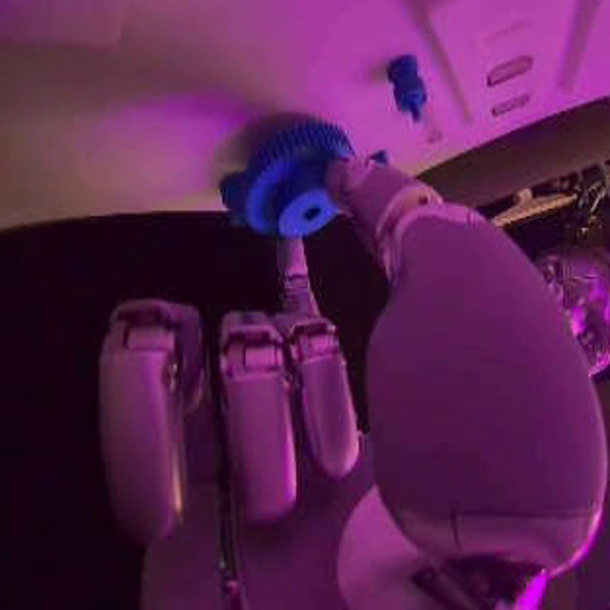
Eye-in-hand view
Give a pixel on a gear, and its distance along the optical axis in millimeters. (x=289, y=176), 125 millimetres
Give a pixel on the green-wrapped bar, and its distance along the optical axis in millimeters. I can't see the green-wrapped bar here.
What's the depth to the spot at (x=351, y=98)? Roughly 103 millimetres.
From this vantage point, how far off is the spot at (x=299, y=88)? That's 91 millimetres.
